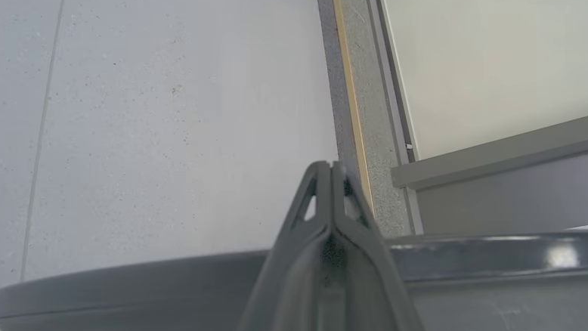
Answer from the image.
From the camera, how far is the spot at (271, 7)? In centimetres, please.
123.8cm.
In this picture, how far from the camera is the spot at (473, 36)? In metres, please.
1.376m.
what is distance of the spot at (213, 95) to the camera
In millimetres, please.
925mm.
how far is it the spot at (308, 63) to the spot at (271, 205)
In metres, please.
0.604m.
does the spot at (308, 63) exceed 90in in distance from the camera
No.
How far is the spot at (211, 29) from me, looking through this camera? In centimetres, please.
98.6cm.
